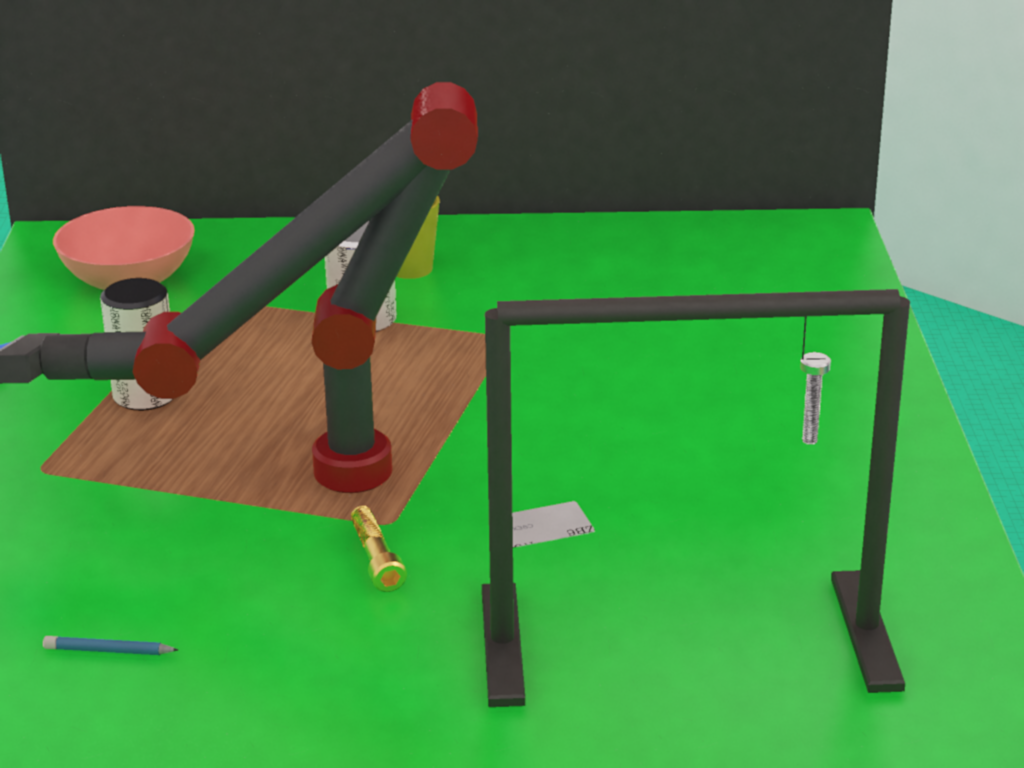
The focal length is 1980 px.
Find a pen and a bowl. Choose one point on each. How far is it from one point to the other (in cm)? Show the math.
Pen: pixel (106, 645), depth ≈ 165.6 cm
Bowl: pixel (124, 244), depth ≈ 232.3 cm
Difference across the image ≈ 39.8 cm
Depth difference = 232.3 - 165.6 = 66.7 cm
Straight-line distance = √(difference across the image² + depth difference²) = √(39.8² + 66.7²) = 77.7 cm
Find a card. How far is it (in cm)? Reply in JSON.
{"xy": [549, 524], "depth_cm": 182.4}
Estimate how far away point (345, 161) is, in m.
2.416
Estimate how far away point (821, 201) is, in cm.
245.2
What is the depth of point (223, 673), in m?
1.635
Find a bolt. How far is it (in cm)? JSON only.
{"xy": [813, 393], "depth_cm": 154.9}
